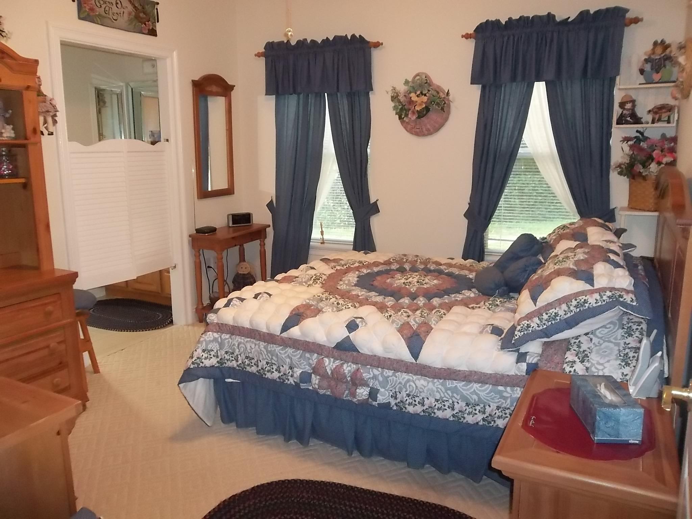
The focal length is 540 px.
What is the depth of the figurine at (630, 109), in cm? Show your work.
Edge pixels: (629, 94), (629, 124)
True size ≈ 19.0 cm
Size in pixels = 124 - 94 = 30 px
Depth = focal length * true size / size in pixels = 540 * 19.0 / 30 = 342.0 cm
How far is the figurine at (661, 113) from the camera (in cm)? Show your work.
Edge pixels: (647, 112), (675, 112)
True size ≈ 17.3 cm
Size in pixels = 675 - 647 = 28 px
Depth = focal length * true size / size in pixels = 540 * 17.3 / 28 = 333.6 cm
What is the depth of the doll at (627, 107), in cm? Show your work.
Edge pixels: (628, 94), (628, 125)
True size ≈ 19.1 cm
Size in pixels = 125 - 94 = 31 px
Depth = focal length * true size / size in pixels = 540 * 19.1 / 31 = 332.7 cm
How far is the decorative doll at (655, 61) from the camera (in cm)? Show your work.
Edge pixels: (657, 40), (657, 83)
True size ≈ 26.1 cm
Size in pixels = 83 - 40 = 43 px
Depth = focal length * true size / size in pixels = 540 * 26.1 / 43 = 327.8 cm
